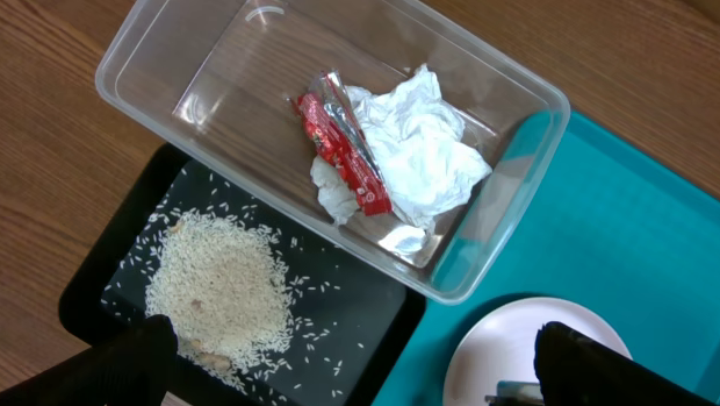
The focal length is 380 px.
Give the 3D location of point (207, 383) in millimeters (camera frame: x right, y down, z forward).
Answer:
(-141, 166, 344)

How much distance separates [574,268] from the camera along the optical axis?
378 millimetres

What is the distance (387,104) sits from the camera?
0.341 m

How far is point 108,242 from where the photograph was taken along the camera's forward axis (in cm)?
33.4

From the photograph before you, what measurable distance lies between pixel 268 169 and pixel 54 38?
24.4 centimetres

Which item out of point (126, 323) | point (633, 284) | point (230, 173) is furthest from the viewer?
point (633, 284)

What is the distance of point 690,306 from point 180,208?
517mm

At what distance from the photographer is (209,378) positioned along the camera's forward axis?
34.7 centimetres

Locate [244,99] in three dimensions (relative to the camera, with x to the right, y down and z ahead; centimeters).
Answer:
(-11.4, -10.2, 37.0)

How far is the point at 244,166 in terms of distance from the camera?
0.366 m

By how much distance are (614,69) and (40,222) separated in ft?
1.959

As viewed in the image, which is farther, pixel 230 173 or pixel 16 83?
pixel 16 83

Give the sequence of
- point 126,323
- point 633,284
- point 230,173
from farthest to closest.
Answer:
point 633,284 → point 126,323 → point 230,173

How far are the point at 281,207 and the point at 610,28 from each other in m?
0.398

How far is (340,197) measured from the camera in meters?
0.347

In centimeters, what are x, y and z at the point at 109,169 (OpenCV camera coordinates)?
(-23.9, -3.2, 35.7)

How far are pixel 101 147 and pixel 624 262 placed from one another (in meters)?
0.530

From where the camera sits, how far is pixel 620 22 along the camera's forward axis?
0.404m

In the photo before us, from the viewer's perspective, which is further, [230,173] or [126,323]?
[126,323]

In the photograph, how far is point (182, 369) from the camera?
0.343m

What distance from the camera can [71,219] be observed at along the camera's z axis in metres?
0.351

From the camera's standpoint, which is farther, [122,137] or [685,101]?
[685,101]

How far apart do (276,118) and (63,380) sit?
0.331 metres
